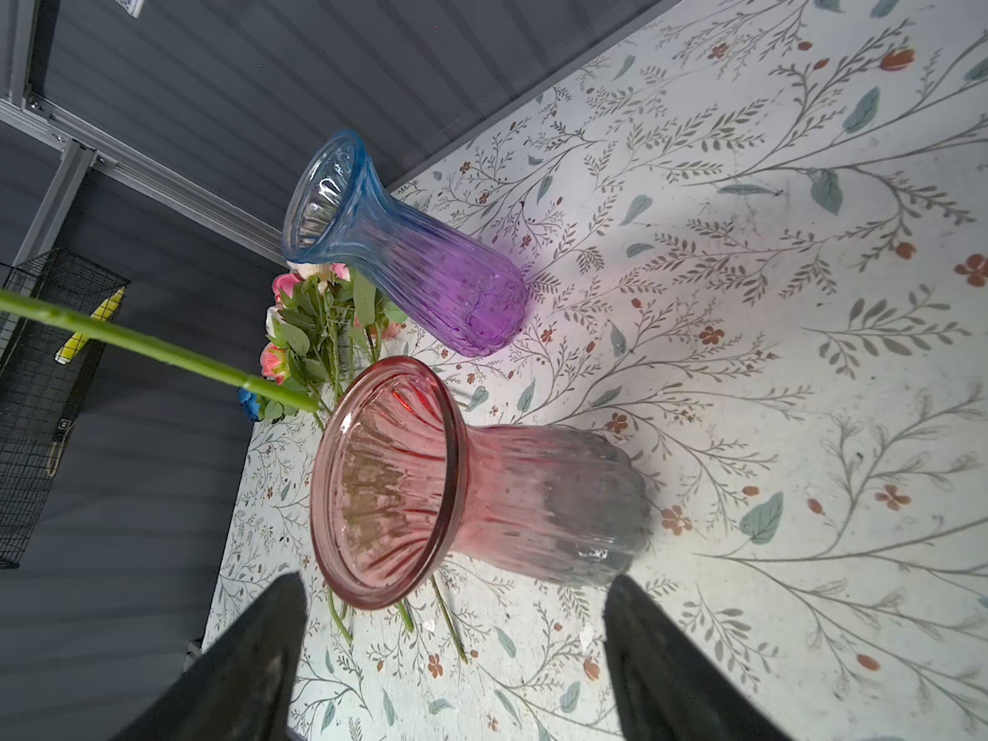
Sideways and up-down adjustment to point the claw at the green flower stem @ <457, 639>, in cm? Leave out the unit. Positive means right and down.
[+0.6, +28.9]
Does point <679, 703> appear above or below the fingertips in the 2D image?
below
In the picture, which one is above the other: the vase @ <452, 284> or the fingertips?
the vase @ <452, 284>
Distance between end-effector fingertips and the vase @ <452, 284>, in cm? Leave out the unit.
28.6
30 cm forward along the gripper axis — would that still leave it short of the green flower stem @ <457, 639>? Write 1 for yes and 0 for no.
0
